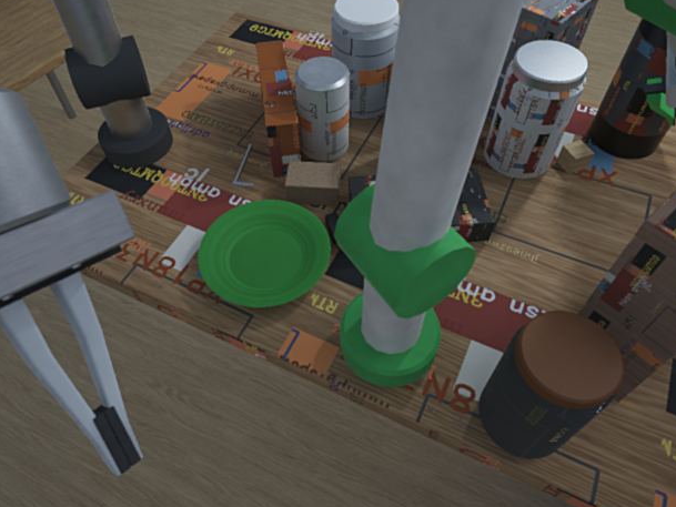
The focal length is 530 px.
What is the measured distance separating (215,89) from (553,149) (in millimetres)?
493

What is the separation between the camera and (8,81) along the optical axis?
1194mm

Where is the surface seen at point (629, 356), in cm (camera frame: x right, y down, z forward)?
(25.4, 9.0, 47.5)

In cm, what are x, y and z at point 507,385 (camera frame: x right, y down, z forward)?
(13.4, 10.4, 42.8)

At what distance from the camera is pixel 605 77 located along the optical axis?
1911 mm

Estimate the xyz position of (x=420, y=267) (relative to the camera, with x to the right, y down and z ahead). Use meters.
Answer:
(0.057, 0.010, 0.374)

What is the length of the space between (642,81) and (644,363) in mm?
351

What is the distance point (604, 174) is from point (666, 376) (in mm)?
275

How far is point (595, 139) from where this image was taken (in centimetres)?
72.8

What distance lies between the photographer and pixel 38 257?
0.247 metres

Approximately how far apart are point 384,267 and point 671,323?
0.228m

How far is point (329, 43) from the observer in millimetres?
879

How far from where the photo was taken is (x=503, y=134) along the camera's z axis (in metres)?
0.655

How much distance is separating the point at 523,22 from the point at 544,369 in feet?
1.453

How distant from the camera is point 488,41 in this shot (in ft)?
0.841

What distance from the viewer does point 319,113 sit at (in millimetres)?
648

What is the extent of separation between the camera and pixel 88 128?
1784mm
